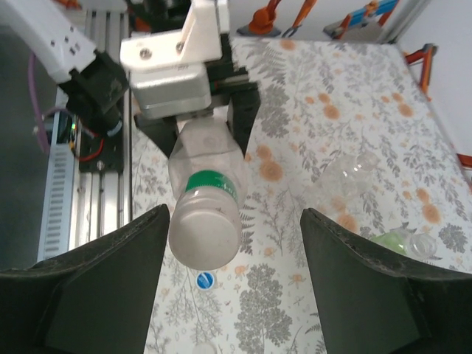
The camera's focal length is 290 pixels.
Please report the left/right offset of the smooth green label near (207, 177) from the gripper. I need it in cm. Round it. Left 2 cm.
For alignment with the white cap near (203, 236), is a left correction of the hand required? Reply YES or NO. YES.
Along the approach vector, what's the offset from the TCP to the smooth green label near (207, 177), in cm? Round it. 4 cm.
